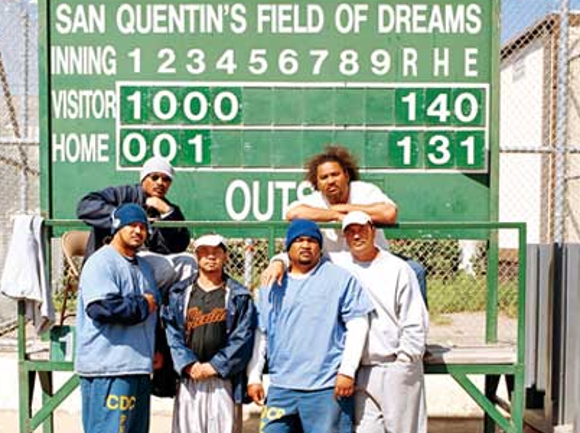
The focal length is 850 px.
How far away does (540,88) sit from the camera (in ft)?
45.1

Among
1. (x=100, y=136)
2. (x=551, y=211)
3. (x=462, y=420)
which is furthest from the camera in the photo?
(x=551, y=211)

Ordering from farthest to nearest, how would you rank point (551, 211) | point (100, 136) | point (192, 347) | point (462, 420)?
point (551, 211)
point (462, 420)
point (100, 136)
point (192, 347)

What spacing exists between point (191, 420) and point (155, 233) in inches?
44.8

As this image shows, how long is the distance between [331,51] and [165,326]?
2284 mm

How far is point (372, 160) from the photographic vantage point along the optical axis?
5.79m

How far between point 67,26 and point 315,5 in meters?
1.69

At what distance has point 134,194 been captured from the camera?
502 cm

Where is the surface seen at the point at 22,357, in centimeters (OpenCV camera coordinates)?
(-159, 84, 502)

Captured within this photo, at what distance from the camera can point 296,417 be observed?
459 cm

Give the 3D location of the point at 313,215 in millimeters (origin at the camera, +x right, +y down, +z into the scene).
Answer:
(135, -4, 4842)

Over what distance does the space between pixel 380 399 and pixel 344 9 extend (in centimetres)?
271

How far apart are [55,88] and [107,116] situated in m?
0.40

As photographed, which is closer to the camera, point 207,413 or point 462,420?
point 207,413

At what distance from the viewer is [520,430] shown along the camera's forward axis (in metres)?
4.97

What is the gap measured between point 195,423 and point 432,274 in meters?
5.79

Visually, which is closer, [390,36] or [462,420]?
[390,36]

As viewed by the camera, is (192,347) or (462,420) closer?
(192,347)

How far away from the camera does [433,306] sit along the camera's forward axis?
33.0 ft

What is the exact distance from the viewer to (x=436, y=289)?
10.0 metres

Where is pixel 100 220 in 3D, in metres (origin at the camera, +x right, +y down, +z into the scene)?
(-1.08, 0.02, 4.84)

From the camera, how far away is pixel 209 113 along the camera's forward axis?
5746mm

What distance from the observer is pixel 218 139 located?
575 cm
